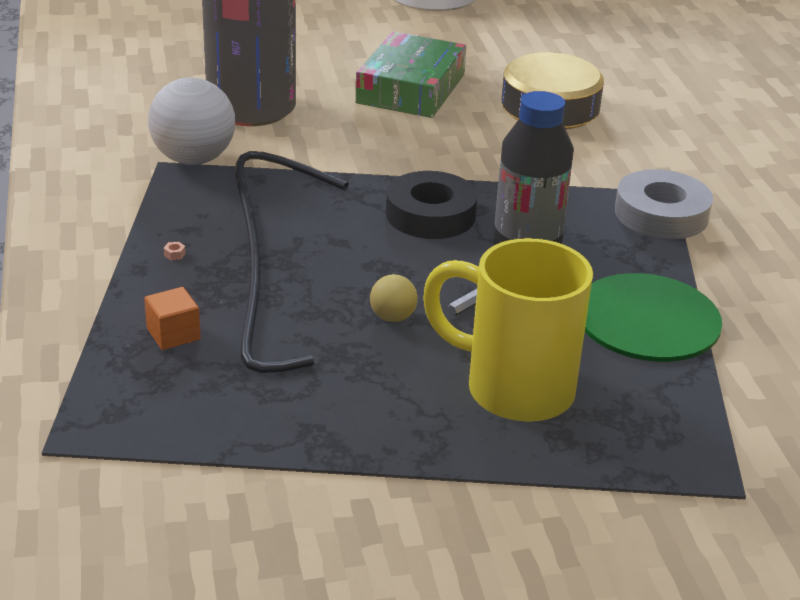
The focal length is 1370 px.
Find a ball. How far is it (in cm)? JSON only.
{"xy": [393, 298], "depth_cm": 88.4}
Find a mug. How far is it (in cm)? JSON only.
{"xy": [519, 328], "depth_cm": 78.9}
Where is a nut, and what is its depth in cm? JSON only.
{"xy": [174, 251], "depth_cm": 95.2}
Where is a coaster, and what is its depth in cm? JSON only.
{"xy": [651, 317], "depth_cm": 91.4}
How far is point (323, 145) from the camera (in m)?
1.107
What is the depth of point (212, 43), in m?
1.093
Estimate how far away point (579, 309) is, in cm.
79.3
